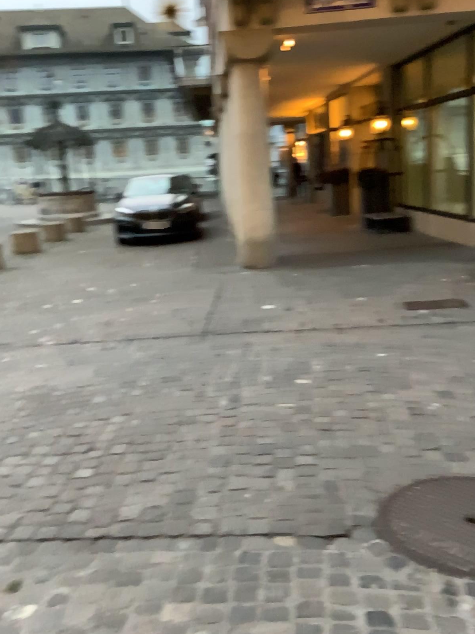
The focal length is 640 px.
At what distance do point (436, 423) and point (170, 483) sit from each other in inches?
54.3

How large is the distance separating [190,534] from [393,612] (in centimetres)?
84

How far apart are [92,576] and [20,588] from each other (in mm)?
243

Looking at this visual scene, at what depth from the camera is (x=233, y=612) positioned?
203 centimetres

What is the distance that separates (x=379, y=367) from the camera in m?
4.14

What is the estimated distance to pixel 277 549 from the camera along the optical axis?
2.35 m

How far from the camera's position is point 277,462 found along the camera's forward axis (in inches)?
118

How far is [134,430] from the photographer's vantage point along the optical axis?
3.49 metres

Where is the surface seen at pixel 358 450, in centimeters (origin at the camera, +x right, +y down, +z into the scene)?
(58, 64, 305)

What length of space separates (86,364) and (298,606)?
298 cm

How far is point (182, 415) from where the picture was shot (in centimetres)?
363

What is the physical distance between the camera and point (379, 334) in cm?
487

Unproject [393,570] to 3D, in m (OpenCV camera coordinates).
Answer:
(0.53, 0.86, 2.18)

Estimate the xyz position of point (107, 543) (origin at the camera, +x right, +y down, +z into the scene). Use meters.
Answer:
(-0.50, 0.86, 2.48)

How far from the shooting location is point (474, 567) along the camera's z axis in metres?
2.16

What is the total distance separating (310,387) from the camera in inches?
152
